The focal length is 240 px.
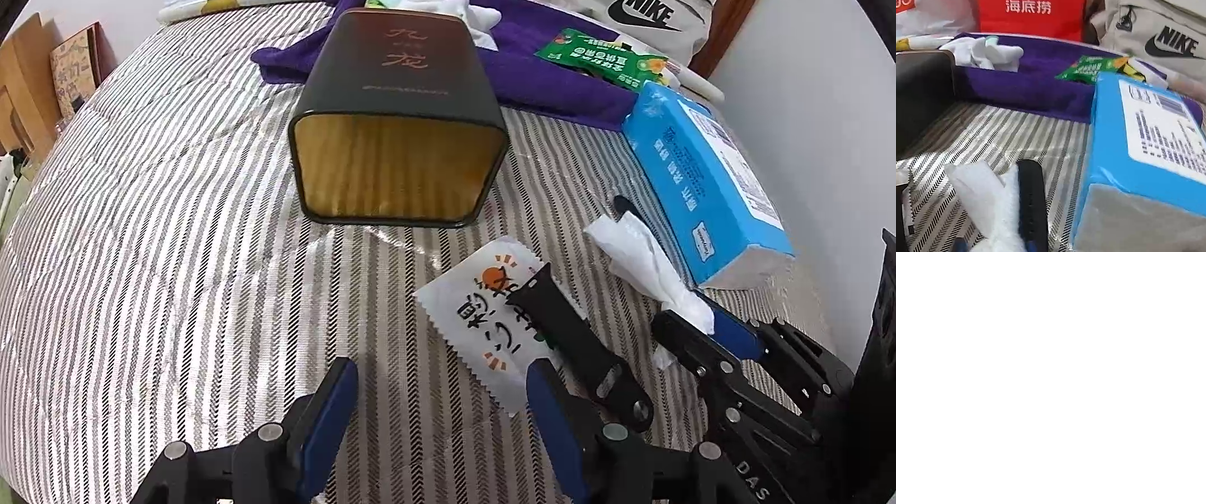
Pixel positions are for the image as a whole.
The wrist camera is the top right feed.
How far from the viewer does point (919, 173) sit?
0.515 feet

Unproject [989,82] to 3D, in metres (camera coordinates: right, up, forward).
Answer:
(-0.063, 0.047, 0.243)

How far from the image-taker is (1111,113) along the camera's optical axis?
145 mm

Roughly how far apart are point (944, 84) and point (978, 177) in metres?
0.125

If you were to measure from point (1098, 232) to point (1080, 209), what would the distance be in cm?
1.5

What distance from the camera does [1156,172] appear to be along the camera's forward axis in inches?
3.98

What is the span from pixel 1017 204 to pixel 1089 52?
0.341 m

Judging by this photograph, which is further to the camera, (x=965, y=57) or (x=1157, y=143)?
(x=965, y=57)

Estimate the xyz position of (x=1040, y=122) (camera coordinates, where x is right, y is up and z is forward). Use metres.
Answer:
(-0.010, 0.003, 0.240)

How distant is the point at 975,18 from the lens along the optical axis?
0.518m

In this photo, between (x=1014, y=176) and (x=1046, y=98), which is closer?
(x=1014, y=176)

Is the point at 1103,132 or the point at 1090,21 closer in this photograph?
the point at 1103,132

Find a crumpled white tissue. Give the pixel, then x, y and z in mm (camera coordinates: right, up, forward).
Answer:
(993, 231), at (-30, -55, 113)

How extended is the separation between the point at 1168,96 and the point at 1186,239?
0.137 m

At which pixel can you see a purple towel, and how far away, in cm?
[1031, 84], 23.8 cm

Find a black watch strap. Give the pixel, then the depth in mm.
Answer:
[1031, 200], 148 mm

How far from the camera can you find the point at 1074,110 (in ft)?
0.803

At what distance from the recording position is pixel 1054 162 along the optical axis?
0.190m

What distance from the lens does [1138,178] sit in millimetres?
96

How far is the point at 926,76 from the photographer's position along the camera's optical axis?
0.626 feet
